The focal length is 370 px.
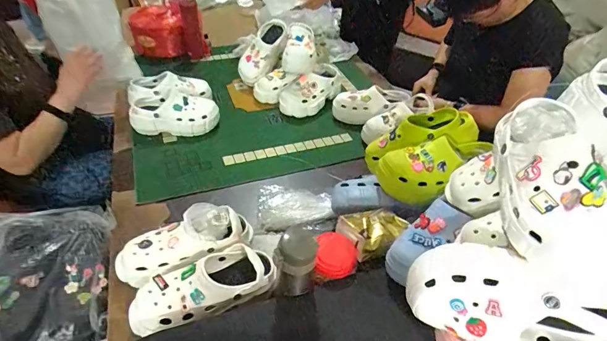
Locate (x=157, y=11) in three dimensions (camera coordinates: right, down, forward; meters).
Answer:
(-0.519, -0.567, 1.317)

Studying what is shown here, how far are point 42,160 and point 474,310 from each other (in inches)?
42.24

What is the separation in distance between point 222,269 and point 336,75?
2.526ft

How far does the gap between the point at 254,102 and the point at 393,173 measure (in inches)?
24.76

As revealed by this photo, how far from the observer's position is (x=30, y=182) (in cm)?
100.0

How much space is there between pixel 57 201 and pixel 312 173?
0.72m

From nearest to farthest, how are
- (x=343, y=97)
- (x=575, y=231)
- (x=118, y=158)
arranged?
(x=575, y=231) → (x=118, y=158) → (x=343, y=97)

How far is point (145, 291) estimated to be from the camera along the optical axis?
661 mm

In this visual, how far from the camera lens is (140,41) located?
130.9 centimetres

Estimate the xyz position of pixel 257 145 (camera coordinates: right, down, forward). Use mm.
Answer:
(-141, -77, 1130)

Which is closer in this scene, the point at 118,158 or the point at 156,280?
the point at 156,280

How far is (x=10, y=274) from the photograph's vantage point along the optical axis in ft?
2.24

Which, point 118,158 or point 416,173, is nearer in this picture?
point 416,173

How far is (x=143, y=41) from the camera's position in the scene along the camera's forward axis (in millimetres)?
1336

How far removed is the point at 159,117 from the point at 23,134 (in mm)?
332

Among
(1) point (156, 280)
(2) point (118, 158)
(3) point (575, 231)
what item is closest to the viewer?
(3) point (575, 231)

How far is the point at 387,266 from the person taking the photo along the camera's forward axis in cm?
65.5

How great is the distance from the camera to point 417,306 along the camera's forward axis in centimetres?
51.7

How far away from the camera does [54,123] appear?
3.149ft

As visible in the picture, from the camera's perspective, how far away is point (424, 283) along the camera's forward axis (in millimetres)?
509

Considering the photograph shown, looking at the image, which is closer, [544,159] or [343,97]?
[544,159]

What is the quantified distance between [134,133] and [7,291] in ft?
1.67

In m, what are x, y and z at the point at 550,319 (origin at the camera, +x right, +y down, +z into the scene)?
(0.292, 0.176, 0.437)
